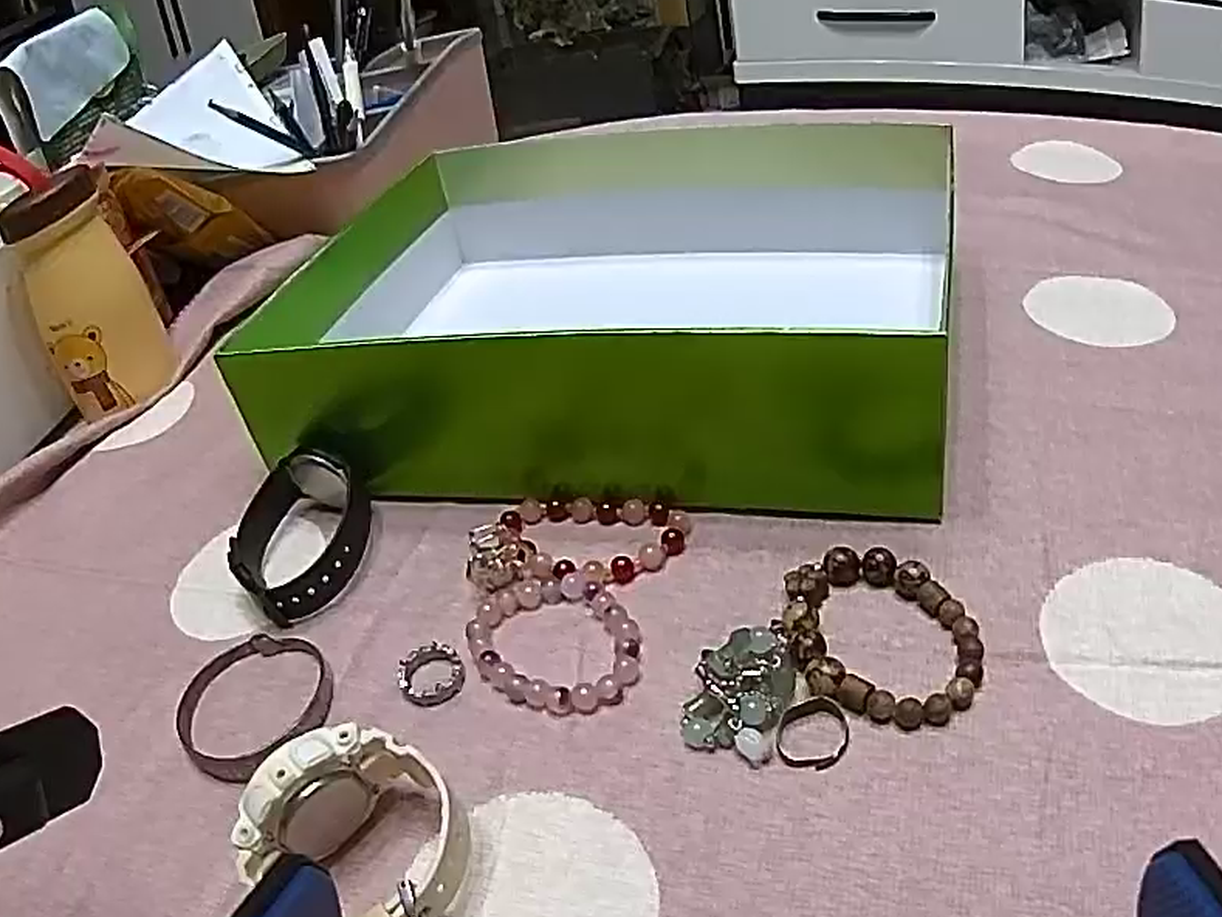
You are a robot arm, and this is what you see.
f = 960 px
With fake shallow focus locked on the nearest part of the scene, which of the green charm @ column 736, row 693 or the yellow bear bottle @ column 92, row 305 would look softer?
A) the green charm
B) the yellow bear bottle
B)
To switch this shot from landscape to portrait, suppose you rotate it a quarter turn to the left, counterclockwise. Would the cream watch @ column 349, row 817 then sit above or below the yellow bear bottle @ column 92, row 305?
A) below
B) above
B)
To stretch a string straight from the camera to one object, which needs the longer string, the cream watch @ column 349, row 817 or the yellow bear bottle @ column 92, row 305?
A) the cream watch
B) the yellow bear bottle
B)
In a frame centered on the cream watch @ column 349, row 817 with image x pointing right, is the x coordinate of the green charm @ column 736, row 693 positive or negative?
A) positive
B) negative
A)
